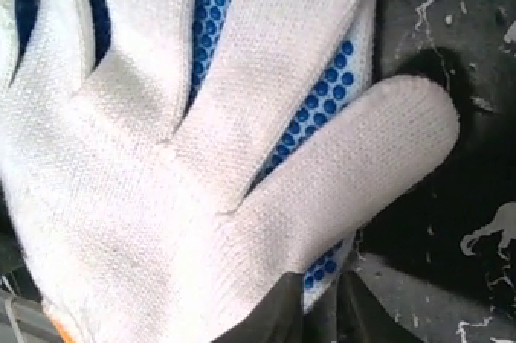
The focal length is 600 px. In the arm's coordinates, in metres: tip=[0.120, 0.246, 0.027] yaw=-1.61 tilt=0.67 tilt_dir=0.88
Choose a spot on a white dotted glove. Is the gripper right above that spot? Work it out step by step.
White dotted glove: pixel (154, 235)
Spot straight below the gripper: (340, 269)
Offset right in the picture ≈ -0.055 m
Offset up in the picture ≈ -0.001 m
Picture right, in the arm's axes = (cos(yaw), sin(yaw)) = (cos(-1.61), sin(-1.61)) = (-0.039, -0.999)
Picture up, in the arm's axes = (-sin(yaw), cos(yaw)) = (0.999, -0.039)
Move = offset right × picture right + offset up × picture up = -0.055 × (-0.039, -0.999) + (-0.001) × (0.999, -0.039) = (0.001, 0.055) m
Target = tip + move = (0.120, 0.246) + (0.001, 0.055) = (0.121, 0.301) m
Distance to move = √(0.001² + 0.055²) = 0.055 m
Lined up (within 0.02 m)? 0.055 ≥ 0.02, so no
